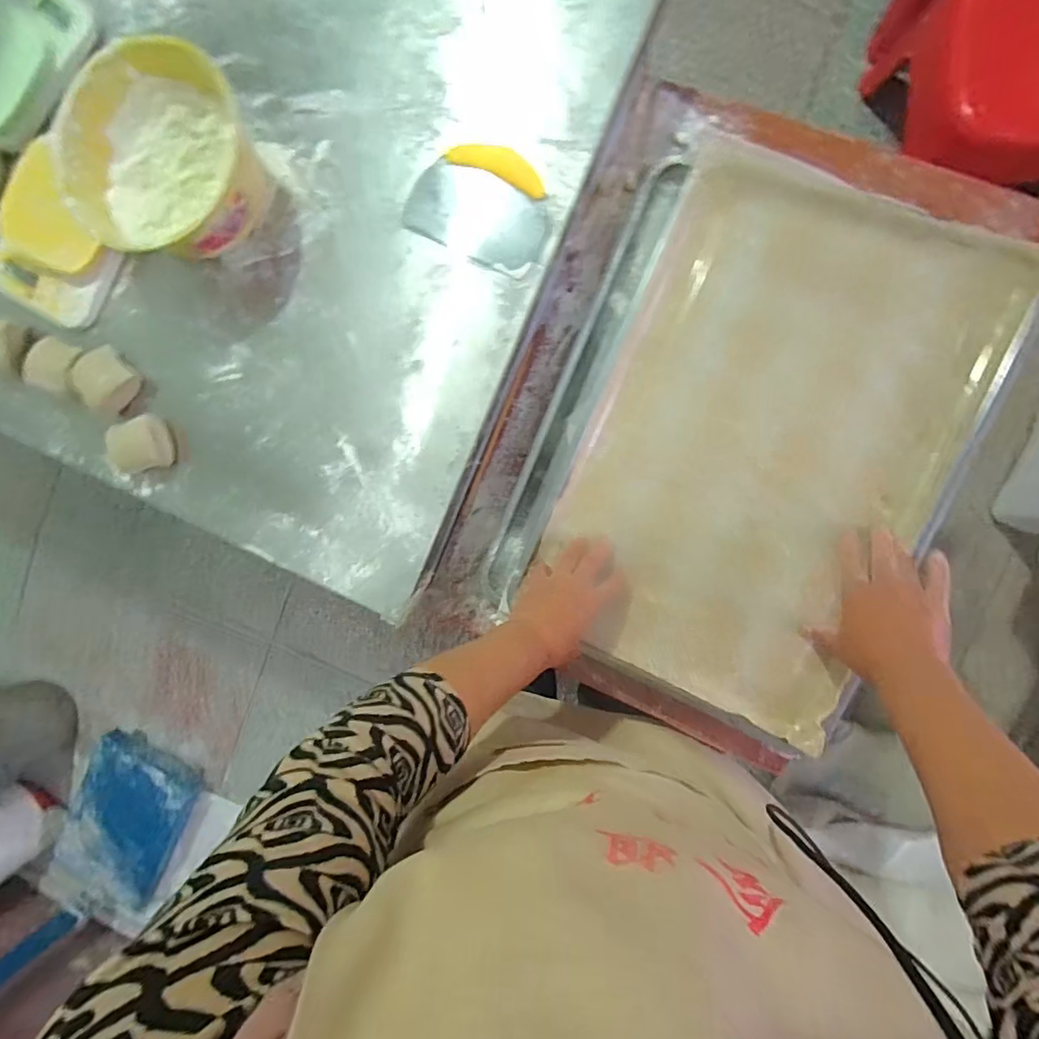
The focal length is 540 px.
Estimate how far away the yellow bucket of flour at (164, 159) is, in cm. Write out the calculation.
Endpoints: (56, 175), (272, 175)
Physical span ~ 23.2 cm
Span in pixels = 272 - 56 = 216 px
Depth = focal length * physical span / span in pixels = 540 * 23.2 / 216 = 58.0 cm
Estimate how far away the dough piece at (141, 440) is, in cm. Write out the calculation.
Endpoints: (104, 444), (176, 444)
Physical span ~ 8.5 cm
Span in pixels = 176 - 104 = 72 px
Depth = focal length * physical span / span in pixels = 540 * 8.5 / 72 = 63.8 cm
